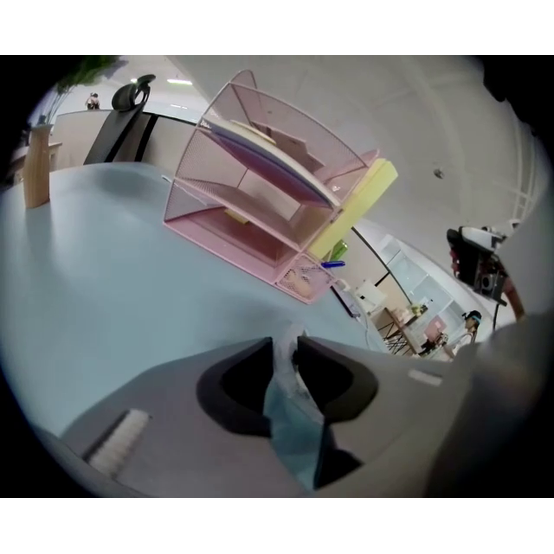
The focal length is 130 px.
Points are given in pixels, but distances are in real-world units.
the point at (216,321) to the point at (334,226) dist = 25 cm
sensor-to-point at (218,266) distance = 19 cm
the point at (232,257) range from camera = 22 cm
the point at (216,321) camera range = 12 cm
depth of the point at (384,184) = 18 cm
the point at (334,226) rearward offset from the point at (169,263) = 10 cm
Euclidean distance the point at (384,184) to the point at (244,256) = 32 cm
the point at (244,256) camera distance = 25 cm
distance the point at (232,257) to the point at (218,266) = 4 cm
